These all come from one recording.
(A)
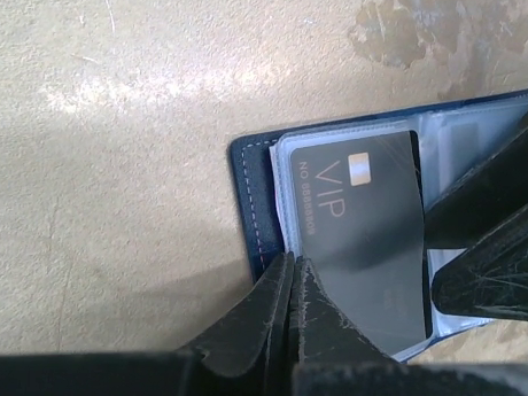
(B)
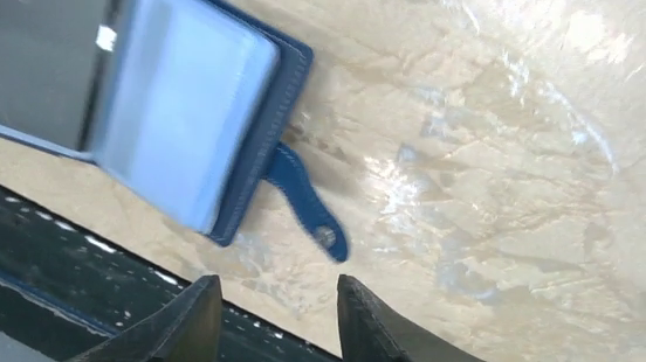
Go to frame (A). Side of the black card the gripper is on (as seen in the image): left
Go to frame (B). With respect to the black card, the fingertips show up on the right side of the frame.
